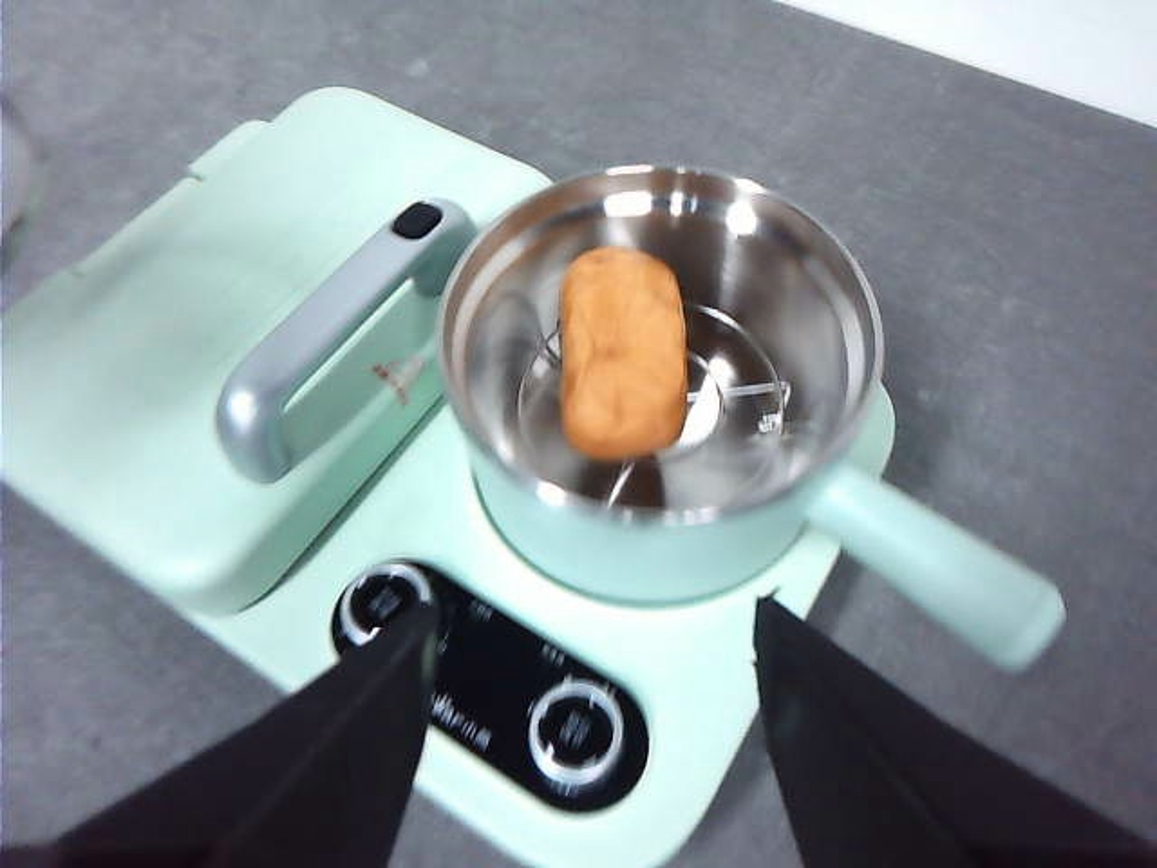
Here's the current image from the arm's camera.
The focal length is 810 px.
Operator: would the orange-brown potato at (624, 330) be more than 2 cm across
(Y/N)
Robot: Y
Operator: How far is the orange-brown potato at (624, 330) from me, looking through this camera? Roughly is fine. Reply in plain English.
Robot: Approximately 29 cm.
